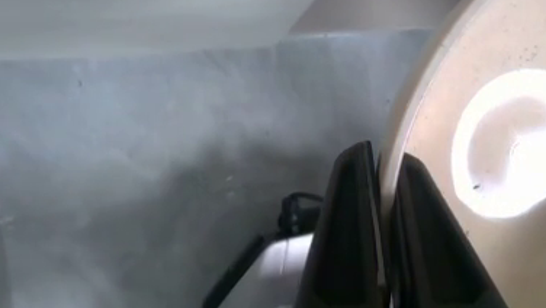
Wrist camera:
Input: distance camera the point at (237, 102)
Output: 33 in
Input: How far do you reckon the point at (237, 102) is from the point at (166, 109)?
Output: 5 in
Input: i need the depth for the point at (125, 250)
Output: 31 in
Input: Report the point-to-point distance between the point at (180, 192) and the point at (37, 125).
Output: 9 in
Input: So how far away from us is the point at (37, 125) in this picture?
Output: 30 in
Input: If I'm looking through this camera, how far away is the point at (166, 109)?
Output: 32 in
